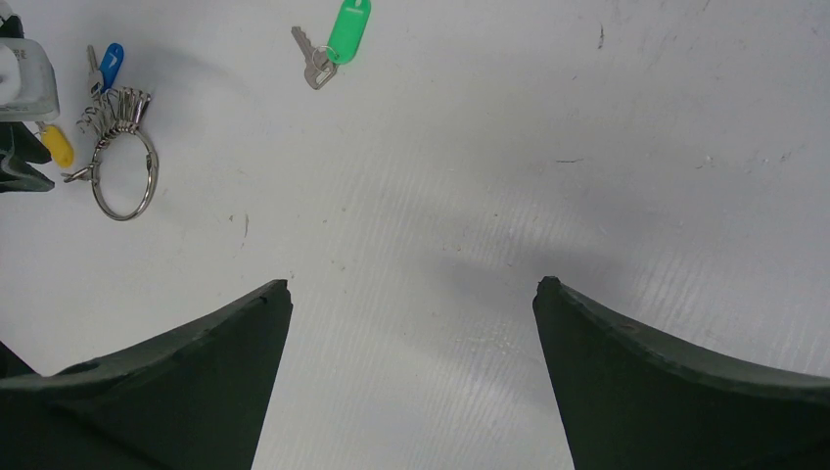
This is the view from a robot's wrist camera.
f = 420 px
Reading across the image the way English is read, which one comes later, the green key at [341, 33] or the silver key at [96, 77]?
the green key
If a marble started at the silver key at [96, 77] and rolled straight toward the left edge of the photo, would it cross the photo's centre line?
no
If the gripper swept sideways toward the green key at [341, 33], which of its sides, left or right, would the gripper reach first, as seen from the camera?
right
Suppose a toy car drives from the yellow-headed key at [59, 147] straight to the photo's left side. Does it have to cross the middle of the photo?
no
